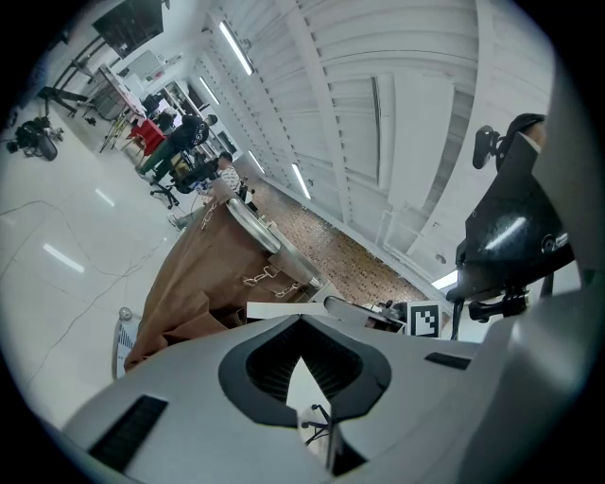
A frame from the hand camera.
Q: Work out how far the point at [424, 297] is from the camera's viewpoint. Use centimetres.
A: Looks like 233.5 centimetres.
